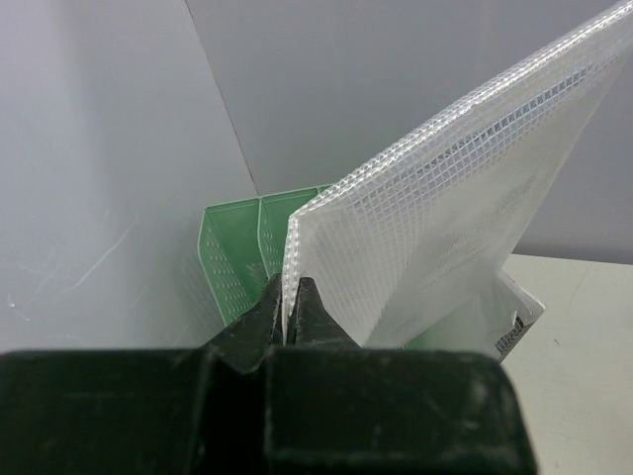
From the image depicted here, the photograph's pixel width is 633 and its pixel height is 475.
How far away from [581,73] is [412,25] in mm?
371

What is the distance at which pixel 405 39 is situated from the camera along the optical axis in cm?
49.1

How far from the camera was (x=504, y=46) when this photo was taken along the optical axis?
47.0 cm

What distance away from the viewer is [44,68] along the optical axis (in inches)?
13.45

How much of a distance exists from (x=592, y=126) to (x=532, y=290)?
0.277m

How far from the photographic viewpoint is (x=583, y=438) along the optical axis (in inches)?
19.83

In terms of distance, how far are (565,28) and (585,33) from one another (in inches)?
15.16

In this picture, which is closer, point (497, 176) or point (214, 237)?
point (497, 176)

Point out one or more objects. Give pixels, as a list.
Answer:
- clear mesh document pouch (445,189)

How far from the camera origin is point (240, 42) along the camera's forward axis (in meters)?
0.541

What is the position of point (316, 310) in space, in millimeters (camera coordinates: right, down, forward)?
(2, 19, 106)

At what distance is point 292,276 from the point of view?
131 millimetres

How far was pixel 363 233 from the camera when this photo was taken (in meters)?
0.156

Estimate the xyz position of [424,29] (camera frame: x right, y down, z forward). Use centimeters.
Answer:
(14.3, -26.3, 47.7)

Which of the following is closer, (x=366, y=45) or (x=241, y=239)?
(x=366, y=45)

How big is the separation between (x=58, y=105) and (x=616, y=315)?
796 mm

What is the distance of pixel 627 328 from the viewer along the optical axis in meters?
0.587
